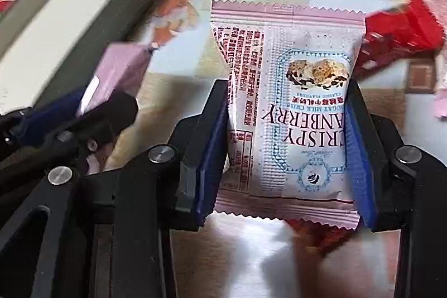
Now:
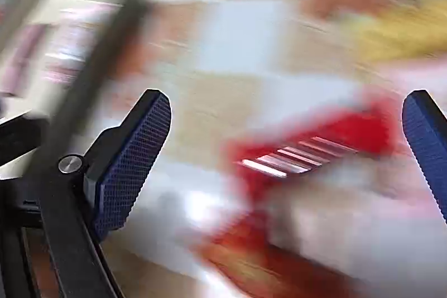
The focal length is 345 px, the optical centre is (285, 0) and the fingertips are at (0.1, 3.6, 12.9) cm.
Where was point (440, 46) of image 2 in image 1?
out of view
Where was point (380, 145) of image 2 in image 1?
[414, 47]
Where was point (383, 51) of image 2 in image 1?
out of view
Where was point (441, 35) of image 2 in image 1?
out of view
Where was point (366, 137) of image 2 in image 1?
[400, 41]
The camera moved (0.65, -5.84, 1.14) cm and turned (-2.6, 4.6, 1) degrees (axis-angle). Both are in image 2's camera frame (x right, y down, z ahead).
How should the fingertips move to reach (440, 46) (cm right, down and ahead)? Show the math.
In image 1: out of view, so can't triangulate
Depth by eye: about 17.0 cm
Right of the camera: about 8.2 cm
Down from the camera: about 2.4 cm
Offset = (right, down, depth) - fingertips = (8.2, 2.4, 17.0) - (0.1, 3.6, 12.9) = (8.1, -1.2, 4.1) cm
Between the fingers? no
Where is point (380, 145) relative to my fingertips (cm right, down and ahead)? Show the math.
In image 1: (414, 47)
Lens distortion: too large to triangulate
Depth by eye: about 15.0 cm
Right of the camera: about 4.5 cm
Down from the camera: about 6.9 cm
Offset = (right, down, depth) - fingertips = (4.5, 6.9, 15.0) - (0.1, 3.6, 12.9) = (4.4, 3.3, 2.1) cm
Between the fingers? no
